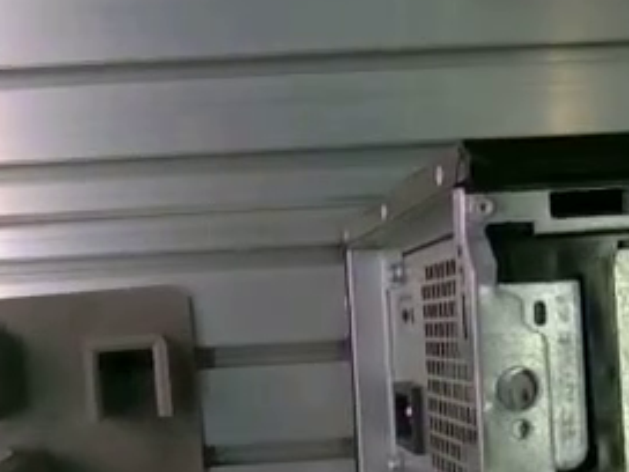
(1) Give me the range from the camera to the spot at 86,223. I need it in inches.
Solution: It's about 14.5 in away.
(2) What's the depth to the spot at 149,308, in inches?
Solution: The spot at 149,308 sits about 14.3 in away.
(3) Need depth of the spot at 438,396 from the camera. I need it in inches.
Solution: The camera is 11.8 in from the spot at 438,396.
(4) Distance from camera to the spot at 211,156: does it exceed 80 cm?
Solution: No
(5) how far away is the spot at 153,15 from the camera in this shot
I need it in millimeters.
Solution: I'd estimate 380 mm.
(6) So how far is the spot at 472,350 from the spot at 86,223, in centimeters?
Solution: 20.6 cm or so.
